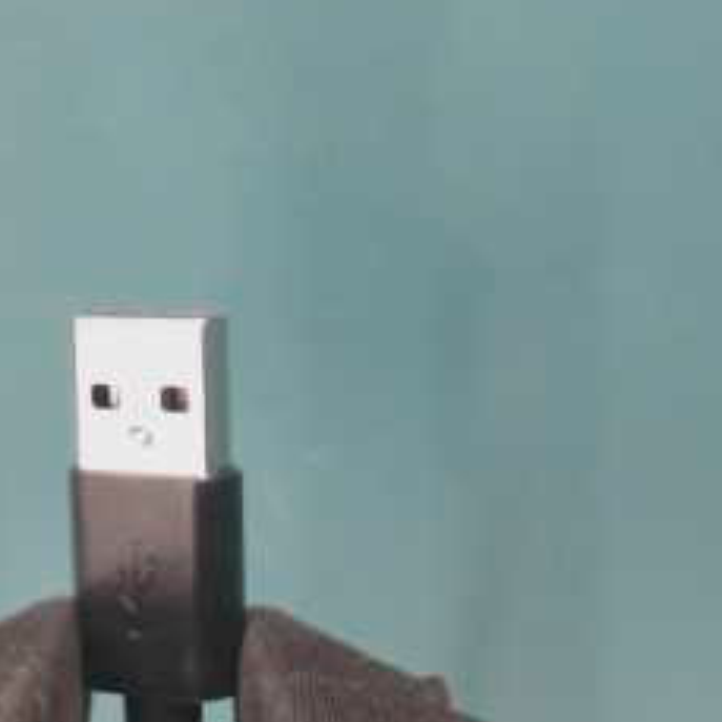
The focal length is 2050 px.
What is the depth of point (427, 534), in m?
0.228
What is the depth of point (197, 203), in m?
0.221
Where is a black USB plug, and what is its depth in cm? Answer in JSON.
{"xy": [152, 477], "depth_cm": 16.0}
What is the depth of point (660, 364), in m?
0.224
